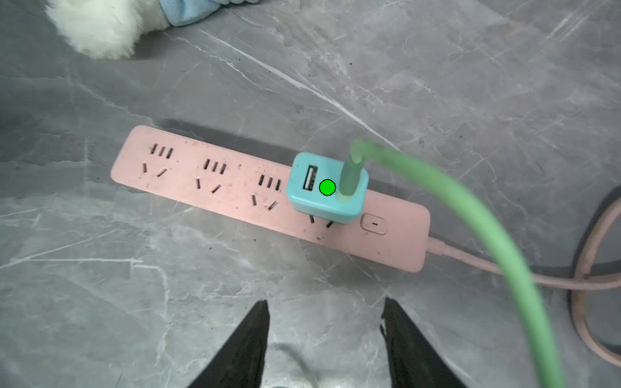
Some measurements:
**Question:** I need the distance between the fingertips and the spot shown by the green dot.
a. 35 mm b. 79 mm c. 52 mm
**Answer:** c.

